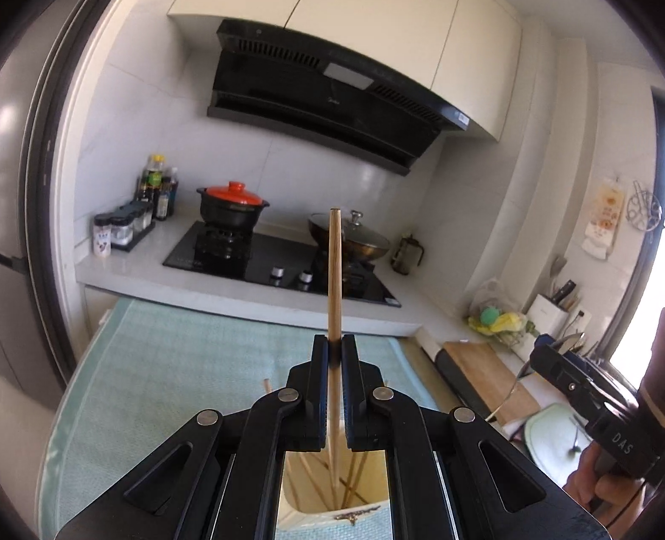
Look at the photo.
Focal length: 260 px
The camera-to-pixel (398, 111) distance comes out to 83.0 cm.
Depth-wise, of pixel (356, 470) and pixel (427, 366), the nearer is pixel (356, 470).
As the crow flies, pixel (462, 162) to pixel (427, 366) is 86.6 cm.
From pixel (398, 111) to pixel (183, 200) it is 92.1 cm.
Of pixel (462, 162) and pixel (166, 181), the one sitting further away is pixel (462, 162).
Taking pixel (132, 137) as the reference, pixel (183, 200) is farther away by 37.6 cm.
